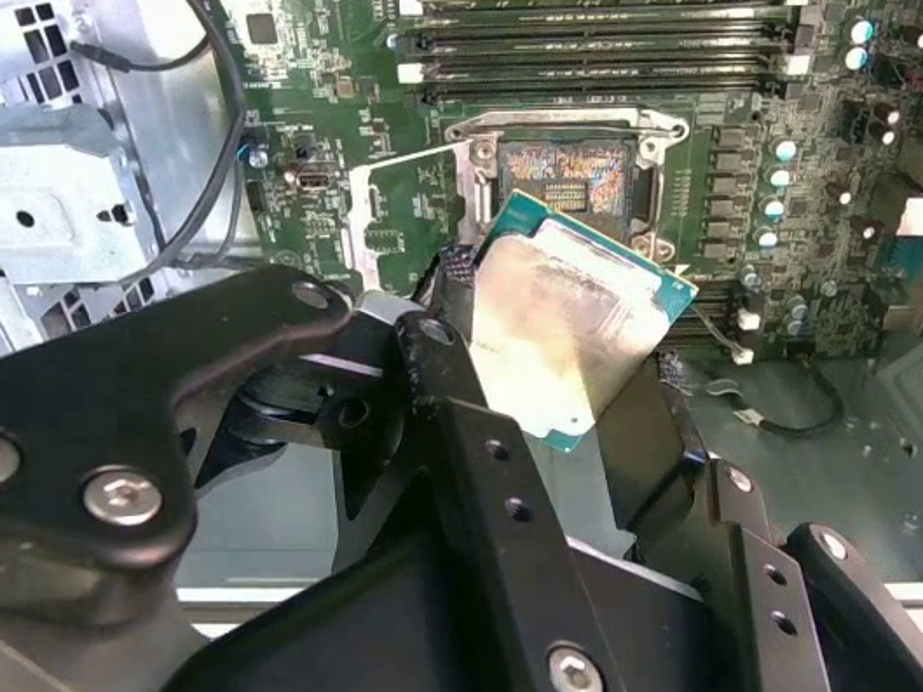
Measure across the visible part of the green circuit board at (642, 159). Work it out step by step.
Real size ≈ 27.8 cm
Endpoints: (253, 159), (895, 159)
Size in the image = 895 − 253 = 642 px
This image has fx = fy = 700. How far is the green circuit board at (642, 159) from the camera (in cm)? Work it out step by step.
Distance from the camera = focal length × real size ÷ size in the image = 700 × 27.8 ÷ 642 = 30.3 cm
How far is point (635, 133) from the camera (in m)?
0.290
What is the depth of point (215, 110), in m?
0.303
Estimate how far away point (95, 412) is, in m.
0.067
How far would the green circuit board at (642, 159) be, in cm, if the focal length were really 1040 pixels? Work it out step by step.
Distance from the camera = focal length × real size ÷ size in the image = 1040 × 27.8 ÷ 642 = 45.0 cm
